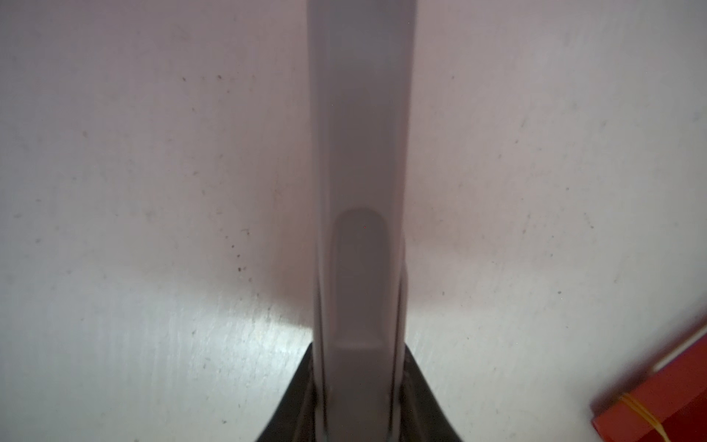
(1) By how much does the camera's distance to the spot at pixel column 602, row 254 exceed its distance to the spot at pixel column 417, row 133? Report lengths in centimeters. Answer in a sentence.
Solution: Subtracting the depth of the spot at pixel column 417, row 133 from that of the spot at pixel column 602, row 254 gives 2.5 cm.
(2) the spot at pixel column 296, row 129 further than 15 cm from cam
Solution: no
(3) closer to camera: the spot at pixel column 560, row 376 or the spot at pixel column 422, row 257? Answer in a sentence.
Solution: Between the spot at pixel column 560, row 376 and the spot at pixel column 422, row 257, the one more in the foreground is the spot at pixel column 422, row 257.
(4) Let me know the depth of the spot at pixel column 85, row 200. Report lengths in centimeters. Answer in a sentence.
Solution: The estimated depth of the spot at pixel column 85, row 200 from the camera is 8.1 cm.
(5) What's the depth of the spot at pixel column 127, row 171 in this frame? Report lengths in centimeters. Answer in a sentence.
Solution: Looking through the camera, the spot at pixel column 127, row 171 is about 8.1 cm away.
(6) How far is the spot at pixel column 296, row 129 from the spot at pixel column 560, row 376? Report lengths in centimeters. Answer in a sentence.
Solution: The distance separating the spot at pixel column 296, row 129 and the spot at pixel column 560, row 376 is roughly 17.6 cm.
